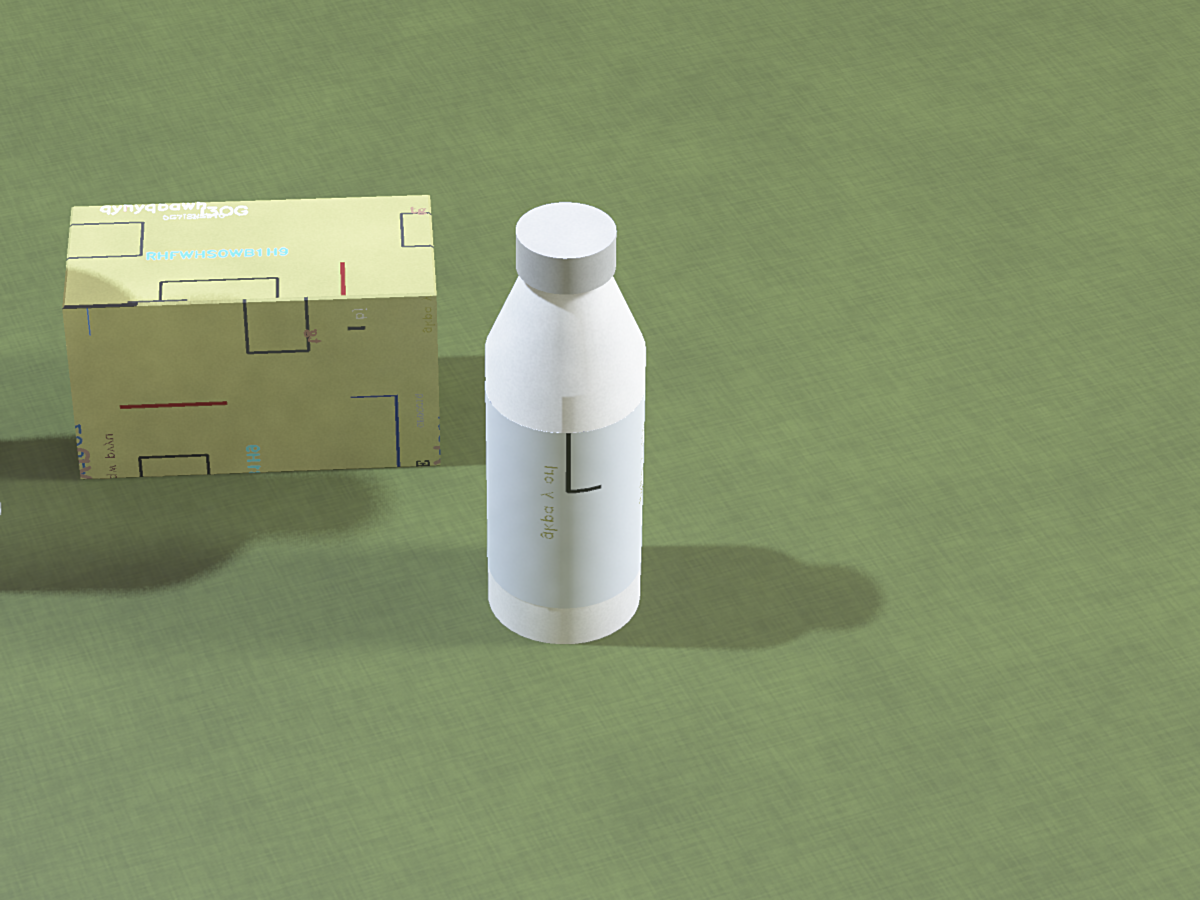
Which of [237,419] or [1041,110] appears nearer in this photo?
[237,419]

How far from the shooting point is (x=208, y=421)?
1095mm

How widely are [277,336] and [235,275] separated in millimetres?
25

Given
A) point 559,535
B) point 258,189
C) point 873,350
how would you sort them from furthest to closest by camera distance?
point 258,189 > point 873,350 > point 559,535

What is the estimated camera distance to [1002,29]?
135.3 cm

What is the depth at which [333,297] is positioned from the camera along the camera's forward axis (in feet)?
3.507

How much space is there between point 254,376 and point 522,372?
0.137 metres

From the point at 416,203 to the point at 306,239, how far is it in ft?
0.139

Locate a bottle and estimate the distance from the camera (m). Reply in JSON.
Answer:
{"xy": [564, 435], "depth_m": 0.991}

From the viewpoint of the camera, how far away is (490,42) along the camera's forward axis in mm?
1340

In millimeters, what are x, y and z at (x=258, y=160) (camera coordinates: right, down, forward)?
(-132, -112, 1267)

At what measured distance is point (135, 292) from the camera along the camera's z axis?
1.069 metres

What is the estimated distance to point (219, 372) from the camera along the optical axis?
1.083m

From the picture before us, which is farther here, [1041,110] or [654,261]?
[1041,110]

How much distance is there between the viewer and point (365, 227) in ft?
3.613

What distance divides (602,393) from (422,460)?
143 millimetres

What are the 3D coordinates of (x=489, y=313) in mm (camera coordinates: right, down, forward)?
(-40, -50, 1187)

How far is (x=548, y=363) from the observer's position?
3.215ft
